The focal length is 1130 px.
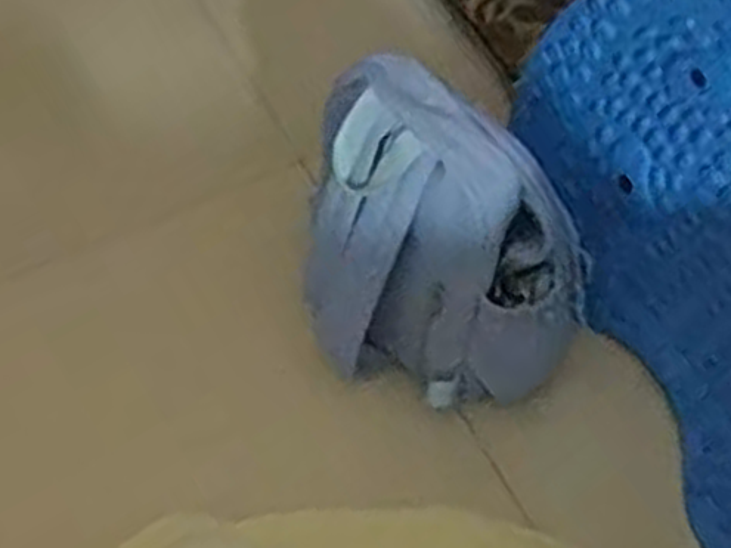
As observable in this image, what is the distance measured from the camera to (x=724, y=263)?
1037 mm

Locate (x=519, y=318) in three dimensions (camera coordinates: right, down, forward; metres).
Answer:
(0.140, 0.040, 1.025)

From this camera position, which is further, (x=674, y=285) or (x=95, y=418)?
(x=95, y=418)

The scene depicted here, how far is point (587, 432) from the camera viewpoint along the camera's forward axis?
44.92 inches

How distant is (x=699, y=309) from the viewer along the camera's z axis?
106.9 centimetres

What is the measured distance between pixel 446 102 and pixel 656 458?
424 millimetres

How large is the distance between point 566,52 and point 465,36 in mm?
470

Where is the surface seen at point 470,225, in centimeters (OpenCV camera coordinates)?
(9.0, -4.2, 96.1)

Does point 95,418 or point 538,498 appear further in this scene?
point 95,418

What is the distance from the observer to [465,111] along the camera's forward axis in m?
0.98

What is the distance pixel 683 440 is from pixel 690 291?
15.0 cm

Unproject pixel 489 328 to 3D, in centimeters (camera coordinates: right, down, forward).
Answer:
(11.4, 5.0, 102.8)

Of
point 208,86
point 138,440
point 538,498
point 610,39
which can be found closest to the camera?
point 610,39

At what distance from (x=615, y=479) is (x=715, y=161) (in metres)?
0.34

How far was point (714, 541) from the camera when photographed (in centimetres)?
106.4

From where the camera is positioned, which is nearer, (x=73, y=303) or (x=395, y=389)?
(x=395, y=389)

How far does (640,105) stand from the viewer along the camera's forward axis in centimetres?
105.1

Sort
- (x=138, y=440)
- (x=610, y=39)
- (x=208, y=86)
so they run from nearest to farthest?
(x=610, y=39) < (x=138, y=440) < (x=208, y=86)

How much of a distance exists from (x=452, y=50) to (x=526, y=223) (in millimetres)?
680

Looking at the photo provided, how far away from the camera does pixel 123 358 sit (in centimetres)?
126.9

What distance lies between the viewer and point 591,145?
1108mm

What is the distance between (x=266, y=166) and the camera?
2.10m

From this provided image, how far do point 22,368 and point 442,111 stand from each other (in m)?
0.58
